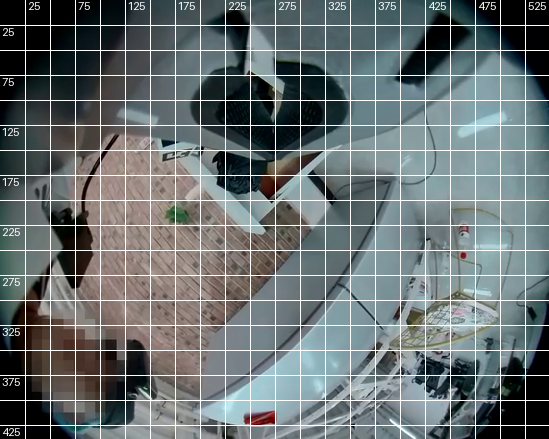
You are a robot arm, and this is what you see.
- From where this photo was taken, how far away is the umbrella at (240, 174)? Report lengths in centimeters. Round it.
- Approx. 22 cm
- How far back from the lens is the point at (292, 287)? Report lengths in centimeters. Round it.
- Approx. 58 cm
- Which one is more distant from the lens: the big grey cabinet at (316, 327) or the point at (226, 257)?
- The point at (226, 257)
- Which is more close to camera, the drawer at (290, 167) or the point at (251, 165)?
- The point at (251, 165)
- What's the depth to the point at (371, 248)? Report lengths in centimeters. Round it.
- Approx. 41 cm
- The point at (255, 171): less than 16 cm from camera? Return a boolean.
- False
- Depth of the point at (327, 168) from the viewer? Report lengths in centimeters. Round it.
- Approx. 90 cm
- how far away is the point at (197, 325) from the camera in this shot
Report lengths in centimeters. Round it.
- Approx. 72 cm
